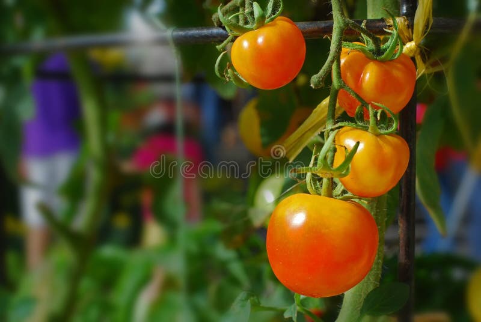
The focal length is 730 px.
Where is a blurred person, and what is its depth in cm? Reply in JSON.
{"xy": [47, 150], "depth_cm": 417.6}
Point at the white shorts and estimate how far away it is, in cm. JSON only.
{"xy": [44, 185], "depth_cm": 413.0}
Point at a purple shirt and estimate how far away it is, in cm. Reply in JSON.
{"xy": [52, 113], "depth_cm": 410.0}
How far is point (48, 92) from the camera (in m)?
4.04
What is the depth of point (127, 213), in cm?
466.2
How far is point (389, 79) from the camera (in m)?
1.45
